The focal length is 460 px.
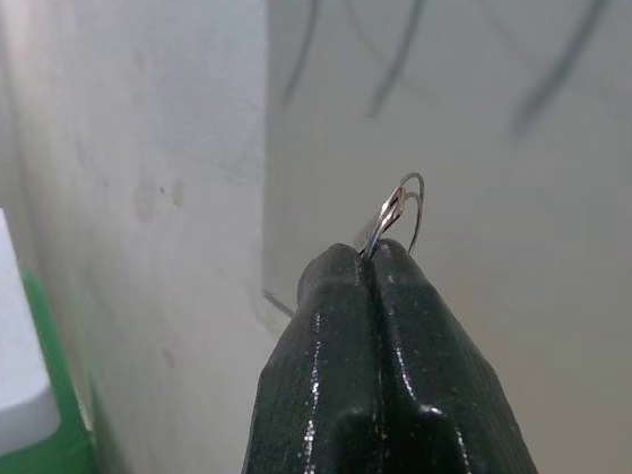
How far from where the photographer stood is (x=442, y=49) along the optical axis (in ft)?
0.51

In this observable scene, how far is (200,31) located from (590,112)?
0.27 metres

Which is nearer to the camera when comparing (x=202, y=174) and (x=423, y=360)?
(x=423, y=360)

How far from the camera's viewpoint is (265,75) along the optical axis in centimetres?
25.5

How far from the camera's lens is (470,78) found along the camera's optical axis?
0.15 meters

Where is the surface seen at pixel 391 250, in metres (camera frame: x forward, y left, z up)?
(0.089, -0.015, -0.003)

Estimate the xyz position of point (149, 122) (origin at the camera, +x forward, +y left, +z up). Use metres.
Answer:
(0.432, 0.155, 0.106)

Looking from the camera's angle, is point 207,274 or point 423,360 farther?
point 207,274

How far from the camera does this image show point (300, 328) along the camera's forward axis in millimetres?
68

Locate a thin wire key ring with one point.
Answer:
(406, 209)

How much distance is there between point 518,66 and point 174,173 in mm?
320

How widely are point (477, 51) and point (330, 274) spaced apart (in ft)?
0.34

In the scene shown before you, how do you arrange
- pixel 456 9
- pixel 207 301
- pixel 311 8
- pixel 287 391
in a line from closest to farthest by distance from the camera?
pixel 287 391
pixel 456 9
pixel 311 8
pixel 207 301

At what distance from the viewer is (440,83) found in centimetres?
15.7

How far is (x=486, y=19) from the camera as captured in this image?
0.14 metres

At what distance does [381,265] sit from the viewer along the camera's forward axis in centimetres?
8.3

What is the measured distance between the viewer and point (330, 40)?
0.661 ft
